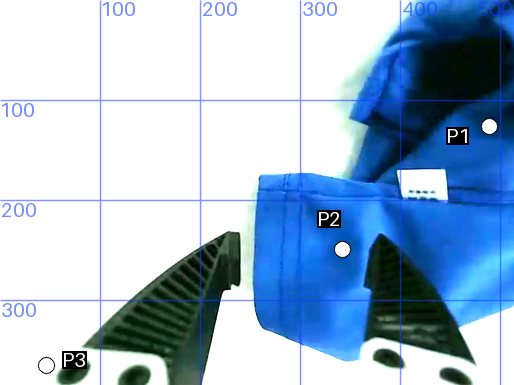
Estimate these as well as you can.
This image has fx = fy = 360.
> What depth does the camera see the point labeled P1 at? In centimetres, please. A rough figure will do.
12 cm
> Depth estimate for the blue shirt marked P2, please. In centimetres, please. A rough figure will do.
13 cm
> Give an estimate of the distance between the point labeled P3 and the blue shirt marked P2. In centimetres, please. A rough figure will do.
10 cm
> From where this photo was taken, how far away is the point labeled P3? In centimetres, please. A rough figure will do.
7 cm
